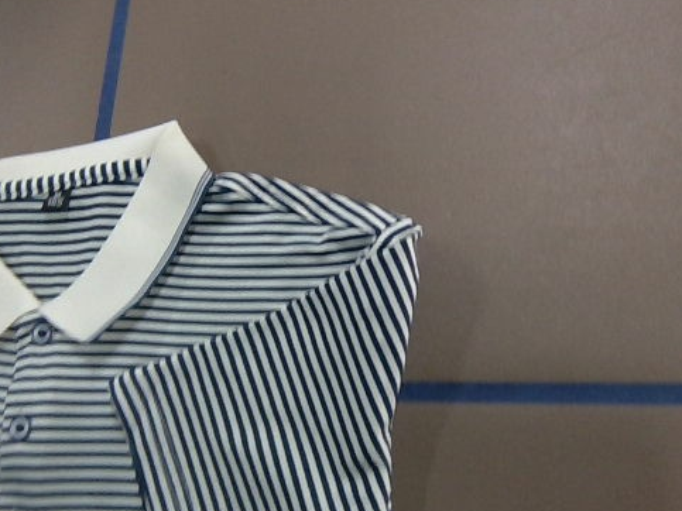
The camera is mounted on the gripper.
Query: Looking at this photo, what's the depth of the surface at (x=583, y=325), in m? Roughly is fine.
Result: 0.31 m
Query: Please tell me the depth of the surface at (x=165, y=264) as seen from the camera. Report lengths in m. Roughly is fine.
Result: 0.35 m
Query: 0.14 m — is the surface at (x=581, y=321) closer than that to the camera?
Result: no
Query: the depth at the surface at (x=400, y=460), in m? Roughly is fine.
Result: 0.30 m
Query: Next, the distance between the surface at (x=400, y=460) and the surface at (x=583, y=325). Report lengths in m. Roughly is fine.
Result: 0.11 m
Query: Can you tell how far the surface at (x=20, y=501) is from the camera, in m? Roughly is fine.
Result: 0.32 m
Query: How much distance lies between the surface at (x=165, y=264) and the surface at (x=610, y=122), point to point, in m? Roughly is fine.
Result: 0.25 m
